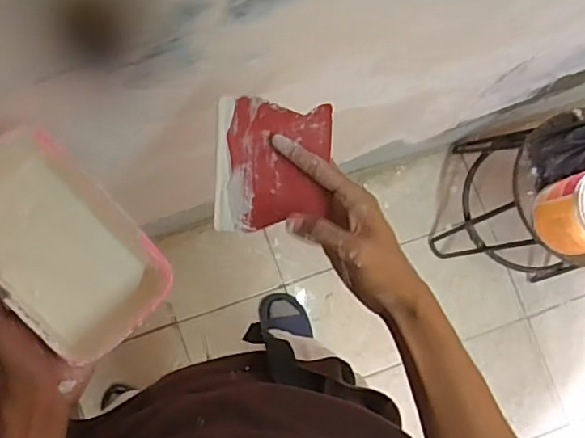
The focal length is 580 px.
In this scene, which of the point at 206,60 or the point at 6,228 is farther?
the point at 206,60

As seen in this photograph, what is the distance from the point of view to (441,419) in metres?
0.451

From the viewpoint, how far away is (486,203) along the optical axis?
1636 millimetres

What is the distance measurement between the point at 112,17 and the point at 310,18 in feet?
0.665

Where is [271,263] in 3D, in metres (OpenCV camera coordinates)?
(-0.060, 0.120, 1.541)

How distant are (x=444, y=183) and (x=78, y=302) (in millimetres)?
1279

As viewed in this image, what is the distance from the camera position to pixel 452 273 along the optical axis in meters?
1.579

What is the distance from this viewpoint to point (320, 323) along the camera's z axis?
156.1 cm

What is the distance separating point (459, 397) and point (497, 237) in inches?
48.30

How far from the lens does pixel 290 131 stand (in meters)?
0.518

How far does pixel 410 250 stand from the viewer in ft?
5.181

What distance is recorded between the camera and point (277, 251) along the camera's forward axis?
156.3 cm

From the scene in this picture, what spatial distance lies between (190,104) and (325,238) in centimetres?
25.4

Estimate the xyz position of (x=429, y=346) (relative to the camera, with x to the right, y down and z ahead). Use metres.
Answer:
(0.105, 0.100, 0.462)

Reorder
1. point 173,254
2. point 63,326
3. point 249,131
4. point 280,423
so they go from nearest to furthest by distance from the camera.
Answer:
point 280,423
point 63,326
point 249,131
point 173,254

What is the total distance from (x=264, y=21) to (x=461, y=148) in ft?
3.795

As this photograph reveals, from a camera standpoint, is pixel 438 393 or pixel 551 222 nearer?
pixel 438 393

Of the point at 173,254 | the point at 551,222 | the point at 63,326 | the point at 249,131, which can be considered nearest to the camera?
the point at 63,326

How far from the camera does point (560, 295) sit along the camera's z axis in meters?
1.608

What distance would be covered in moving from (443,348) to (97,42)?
35.7 centimetres

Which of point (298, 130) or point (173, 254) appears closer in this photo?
point (298, 130)

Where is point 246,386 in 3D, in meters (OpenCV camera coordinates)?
(-0.039, 0.137, 0.466)

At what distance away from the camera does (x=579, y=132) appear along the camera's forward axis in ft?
3.661
